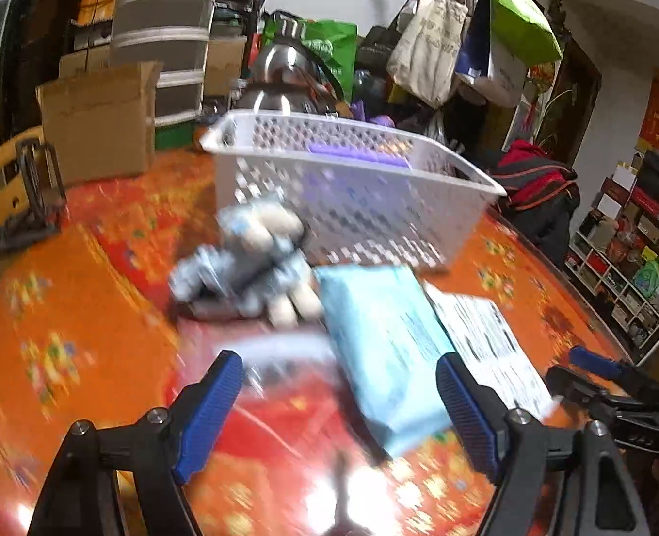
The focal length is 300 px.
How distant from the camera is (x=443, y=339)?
0.207 m

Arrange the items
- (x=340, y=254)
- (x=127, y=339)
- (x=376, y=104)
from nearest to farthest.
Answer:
(x=127, y=339), (x=340, y=254), (x=376, y=104)

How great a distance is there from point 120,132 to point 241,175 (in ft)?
1.134

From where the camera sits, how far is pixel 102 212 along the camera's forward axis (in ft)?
1.074

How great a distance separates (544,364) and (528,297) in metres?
0.123

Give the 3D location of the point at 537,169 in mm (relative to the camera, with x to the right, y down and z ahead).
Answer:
(650, -313, 731)

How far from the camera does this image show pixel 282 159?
0.719ft

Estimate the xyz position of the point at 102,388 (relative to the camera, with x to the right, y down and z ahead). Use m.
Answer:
(-0.169, 0.087, 0.159)

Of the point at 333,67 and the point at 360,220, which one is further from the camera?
the point at 333,67

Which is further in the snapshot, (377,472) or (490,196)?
(490,196)

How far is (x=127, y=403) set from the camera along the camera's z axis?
15.8 cm

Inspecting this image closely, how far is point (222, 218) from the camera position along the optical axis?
21.0 cm

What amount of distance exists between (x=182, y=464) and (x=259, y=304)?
0.172 metres

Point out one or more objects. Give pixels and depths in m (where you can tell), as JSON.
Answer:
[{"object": "grey plush toy", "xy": [250, 269], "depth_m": 0.211}, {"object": "orange table", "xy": [80, 308]}, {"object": "white basket", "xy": [347, 201], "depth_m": 0.250}, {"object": "light-blue pack", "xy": [386, 342], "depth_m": 0.193}]

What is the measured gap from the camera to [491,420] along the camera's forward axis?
0.220 feet

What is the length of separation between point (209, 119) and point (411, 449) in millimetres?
617

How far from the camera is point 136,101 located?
0.347 metres

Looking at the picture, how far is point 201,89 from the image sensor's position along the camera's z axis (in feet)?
1.823
